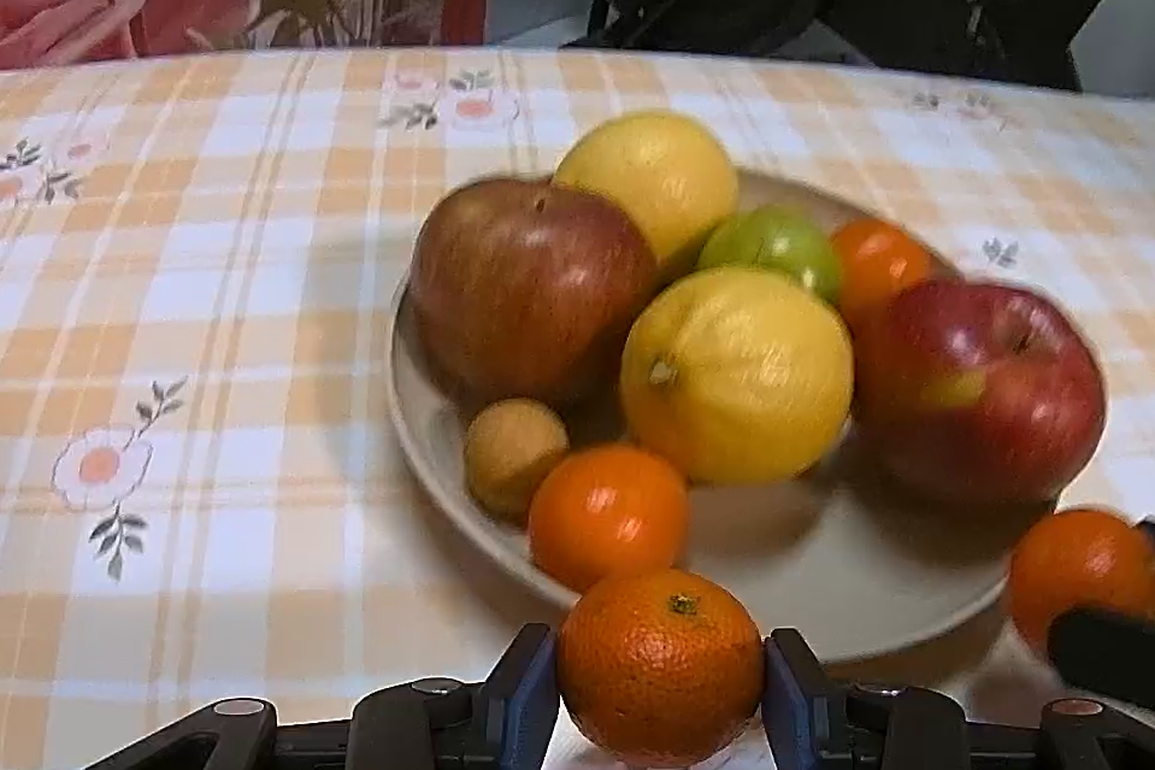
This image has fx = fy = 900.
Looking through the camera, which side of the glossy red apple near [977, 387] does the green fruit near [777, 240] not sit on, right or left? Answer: right
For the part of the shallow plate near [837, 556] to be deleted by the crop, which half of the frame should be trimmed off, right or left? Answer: right
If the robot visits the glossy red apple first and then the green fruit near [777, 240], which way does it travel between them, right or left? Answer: left
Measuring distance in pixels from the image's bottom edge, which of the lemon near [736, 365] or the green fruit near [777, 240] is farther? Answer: the green fruit
